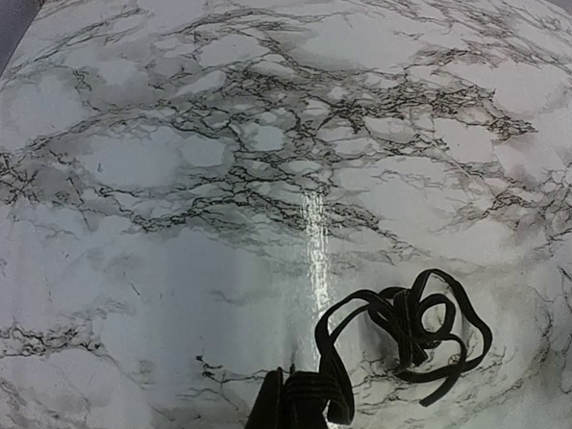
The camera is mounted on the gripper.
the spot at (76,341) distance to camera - 16.3 cm.
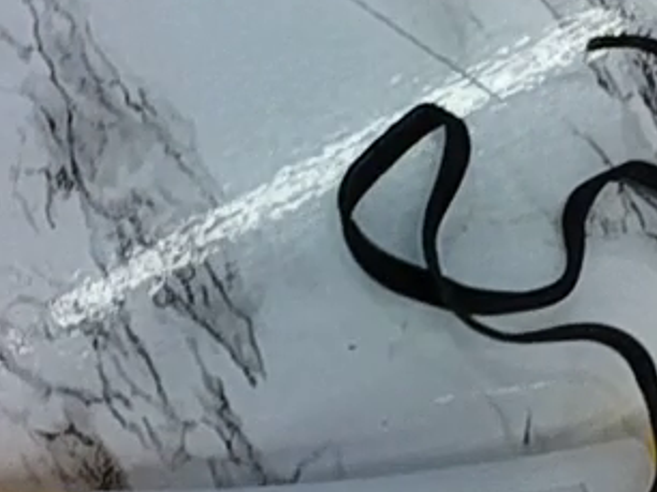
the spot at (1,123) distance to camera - 17.3 cm.
